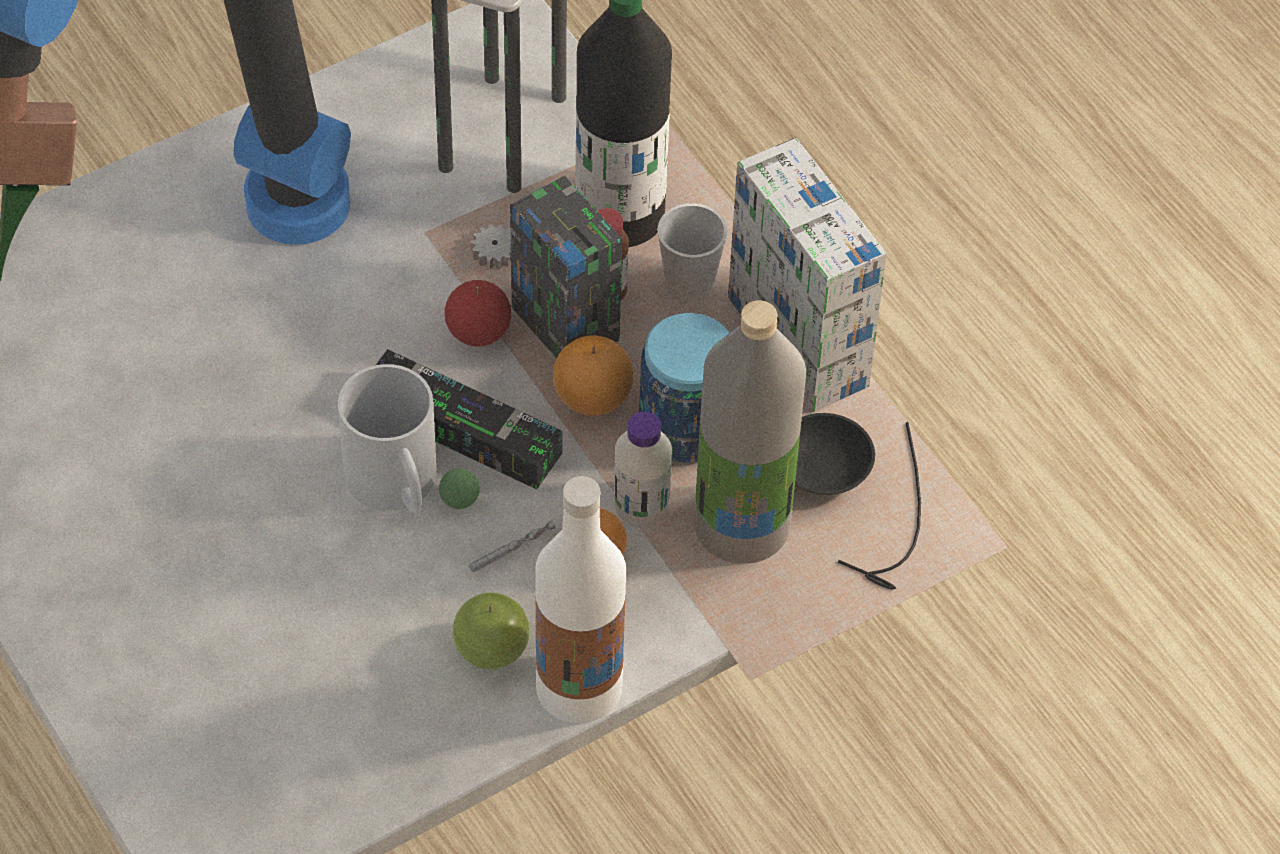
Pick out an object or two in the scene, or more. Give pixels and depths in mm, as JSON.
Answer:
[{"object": "ball", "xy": [459, 488], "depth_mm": 2987}]

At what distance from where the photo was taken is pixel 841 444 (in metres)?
3.060

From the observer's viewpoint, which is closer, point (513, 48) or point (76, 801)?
point (513, 48)

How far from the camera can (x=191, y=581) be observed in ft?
9.720

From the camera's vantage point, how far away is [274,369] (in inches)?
122.20

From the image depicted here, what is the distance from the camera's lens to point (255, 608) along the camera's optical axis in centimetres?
294.7

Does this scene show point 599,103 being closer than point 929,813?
Yes

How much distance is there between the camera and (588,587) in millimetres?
2724

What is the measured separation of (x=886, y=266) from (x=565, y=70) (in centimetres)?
86.4

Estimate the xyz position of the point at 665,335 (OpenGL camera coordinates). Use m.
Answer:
(0.023, 0.083, -2.980)

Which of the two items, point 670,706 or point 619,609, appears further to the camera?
point 670,706

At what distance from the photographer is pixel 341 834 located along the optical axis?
2.815m

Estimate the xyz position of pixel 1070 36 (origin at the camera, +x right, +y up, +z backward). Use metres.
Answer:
(0.557, 0.505, -4.265)

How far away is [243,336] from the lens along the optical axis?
312.6 cm

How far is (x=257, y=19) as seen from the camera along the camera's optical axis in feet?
9.582

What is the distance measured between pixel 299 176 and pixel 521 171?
0.234 meters

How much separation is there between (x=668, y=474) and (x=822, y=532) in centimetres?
15.7

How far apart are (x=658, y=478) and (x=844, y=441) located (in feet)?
0.675
